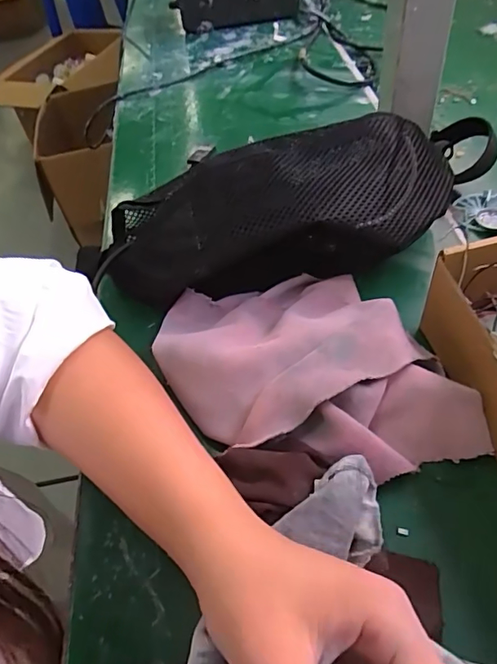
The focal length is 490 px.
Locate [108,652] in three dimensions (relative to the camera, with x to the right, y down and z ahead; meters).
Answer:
(-0.068, 0.155, 0.237)

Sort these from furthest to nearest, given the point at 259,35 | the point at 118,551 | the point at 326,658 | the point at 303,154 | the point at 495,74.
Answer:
the point at 259,35 > the point at 495,74 > the point at 303,154 > the point at 118,551 > the point at 326,658

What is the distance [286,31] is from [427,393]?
67.2cm

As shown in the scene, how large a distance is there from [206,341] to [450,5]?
0.31 meters

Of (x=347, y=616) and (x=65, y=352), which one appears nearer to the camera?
(x=347, y=616)

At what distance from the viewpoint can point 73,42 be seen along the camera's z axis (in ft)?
8.11

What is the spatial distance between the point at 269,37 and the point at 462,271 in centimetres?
58.1

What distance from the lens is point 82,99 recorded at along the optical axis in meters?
1.55

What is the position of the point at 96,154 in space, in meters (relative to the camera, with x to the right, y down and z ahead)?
(-0.404, -0.471, 1.318)

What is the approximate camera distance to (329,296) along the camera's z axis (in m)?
0.35

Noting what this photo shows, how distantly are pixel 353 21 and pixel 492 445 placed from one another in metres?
0.75

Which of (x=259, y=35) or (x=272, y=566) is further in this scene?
(x=259, y=35)

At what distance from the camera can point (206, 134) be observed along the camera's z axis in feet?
1.82

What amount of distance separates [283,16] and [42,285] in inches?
26.61

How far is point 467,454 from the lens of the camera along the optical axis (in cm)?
27.3

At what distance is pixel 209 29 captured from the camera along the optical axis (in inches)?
29.83

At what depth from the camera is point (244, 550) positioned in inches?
7.62

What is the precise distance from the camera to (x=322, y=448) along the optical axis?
0.27m

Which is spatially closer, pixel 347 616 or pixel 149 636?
pixel 347 616

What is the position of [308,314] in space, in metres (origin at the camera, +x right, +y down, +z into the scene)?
(0.040, -0.011, 0.325)

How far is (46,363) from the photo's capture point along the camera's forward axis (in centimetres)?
26.5

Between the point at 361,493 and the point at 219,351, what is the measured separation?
0.12 meters

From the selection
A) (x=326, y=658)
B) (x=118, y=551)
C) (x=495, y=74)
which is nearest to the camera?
(x=326, y=658)
